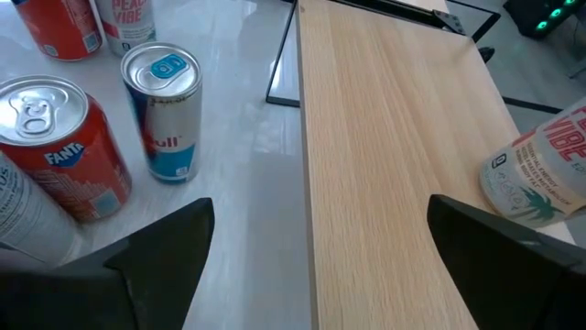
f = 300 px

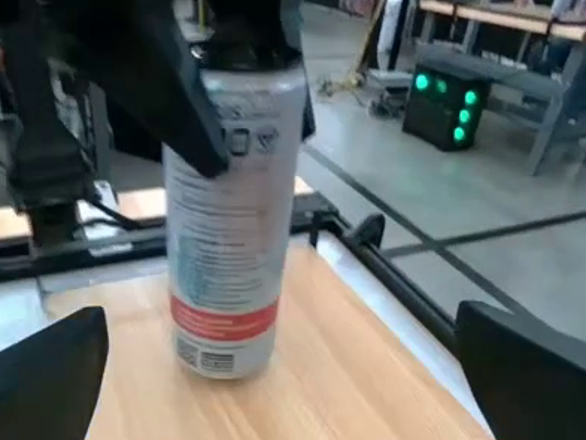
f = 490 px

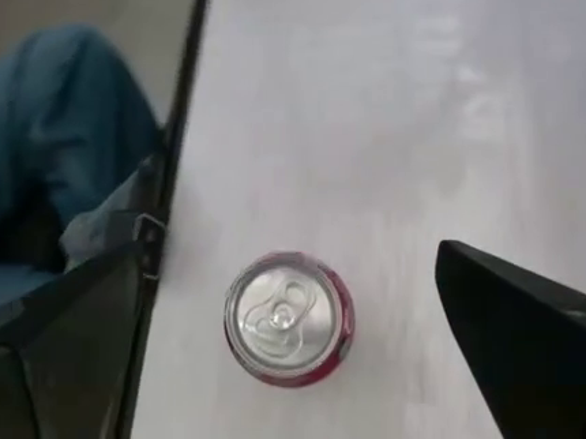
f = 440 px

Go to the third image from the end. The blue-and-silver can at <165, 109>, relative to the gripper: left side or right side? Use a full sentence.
To center on the blue-and-silver can at <165, 109>, the arm must translate left.

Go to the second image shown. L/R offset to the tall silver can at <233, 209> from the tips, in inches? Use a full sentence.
The horizontal offset in the image from the tool tip to the tall silver can at <233, 209> is 0.4 inches to the left.

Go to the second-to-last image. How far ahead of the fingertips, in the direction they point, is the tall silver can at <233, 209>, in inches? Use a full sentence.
The gripper's remaining advance to be level with the tall silver can at <233, 209> is 3.9 inches.

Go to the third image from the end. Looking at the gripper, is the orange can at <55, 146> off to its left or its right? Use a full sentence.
Relative to my fingers, the orange can at <55, 146> is on my left.

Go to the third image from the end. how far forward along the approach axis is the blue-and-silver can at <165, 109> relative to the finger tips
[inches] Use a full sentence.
The axial distance from the jaws to the blue-and-silver can at <165, 109> is 4.4 inches.

